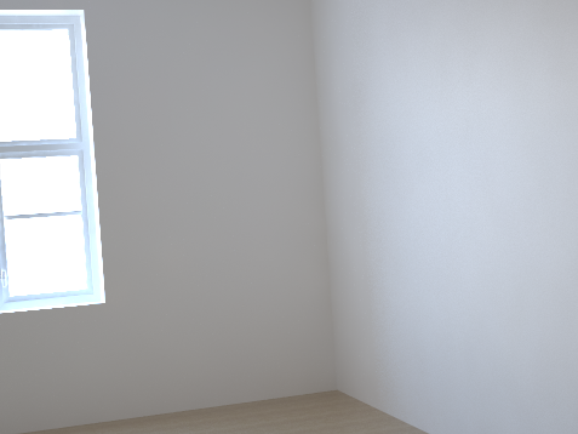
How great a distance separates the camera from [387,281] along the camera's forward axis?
5785mm

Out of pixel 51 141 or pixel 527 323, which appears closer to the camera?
pixel 527 323

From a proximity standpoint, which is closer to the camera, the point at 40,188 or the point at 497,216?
the point at 497,216

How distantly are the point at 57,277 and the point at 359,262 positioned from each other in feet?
5.99

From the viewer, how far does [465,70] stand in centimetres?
463

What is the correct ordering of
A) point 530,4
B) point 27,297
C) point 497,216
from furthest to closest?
point 27,297 > point 497,216 > point 530,4

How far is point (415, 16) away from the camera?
16.9 ft

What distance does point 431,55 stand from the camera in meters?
4.98

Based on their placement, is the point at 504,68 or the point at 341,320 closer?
the point at 504,68

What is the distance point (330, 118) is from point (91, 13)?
4.97 ft

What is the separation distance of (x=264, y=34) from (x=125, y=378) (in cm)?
224

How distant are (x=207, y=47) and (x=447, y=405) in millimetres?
2744

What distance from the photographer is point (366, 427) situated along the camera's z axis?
563cm

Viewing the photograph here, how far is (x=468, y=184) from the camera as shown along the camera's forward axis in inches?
185

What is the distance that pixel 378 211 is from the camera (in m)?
5.83

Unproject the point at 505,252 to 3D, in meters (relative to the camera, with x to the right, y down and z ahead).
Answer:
(0.90, 0.15, 4.38)

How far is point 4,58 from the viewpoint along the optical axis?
6.55 meters

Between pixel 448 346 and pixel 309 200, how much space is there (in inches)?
77.8

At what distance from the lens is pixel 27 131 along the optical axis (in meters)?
6.58

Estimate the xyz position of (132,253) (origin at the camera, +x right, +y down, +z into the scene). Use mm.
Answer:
(-911, 217, 6480)

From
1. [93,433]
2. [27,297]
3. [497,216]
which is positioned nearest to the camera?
[497,216]

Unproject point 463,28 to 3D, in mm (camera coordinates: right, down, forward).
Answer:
(759, -822, 4625)

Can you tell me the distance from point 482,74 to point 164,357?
295 cm
